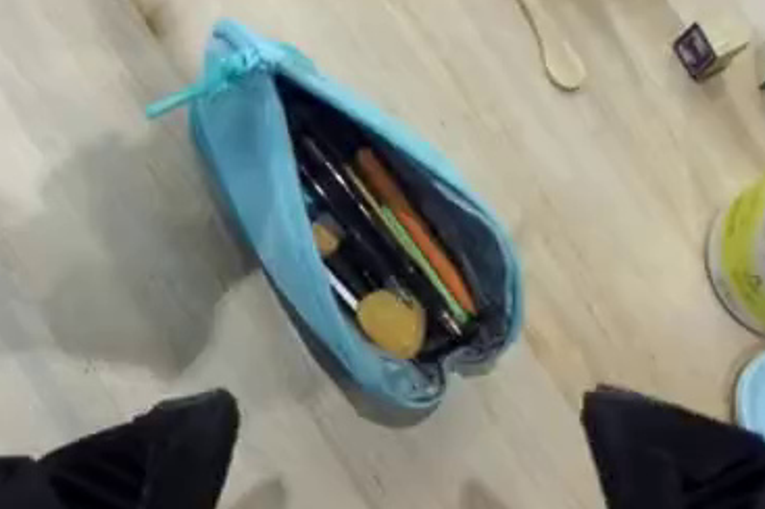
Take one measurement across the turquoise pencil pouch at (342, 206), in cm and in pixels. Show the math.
Real size ≈ 22.3 cm
Opposite edges: (209, 48), (482, 372)
Size in pixels = √((482 - 209)² + (372 - 48)²) = 424 px
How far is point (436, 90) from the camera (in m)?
0.484
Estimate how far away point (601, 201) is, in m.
0.494
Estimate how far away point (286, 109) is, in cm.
40.9
